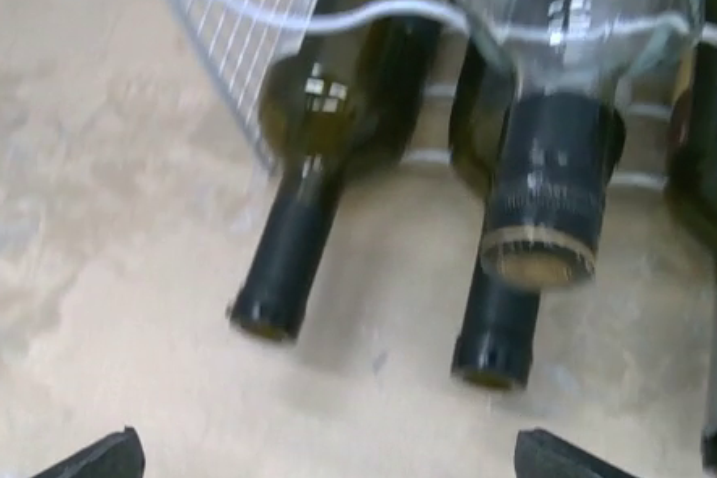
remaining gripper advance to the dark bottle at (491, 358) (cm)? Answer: 8.4cm
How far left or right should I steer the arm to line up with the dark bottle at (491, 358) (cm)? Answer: right by 5.9cm
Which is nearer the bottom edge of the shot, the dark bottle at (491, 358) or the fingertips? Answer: the fingertips
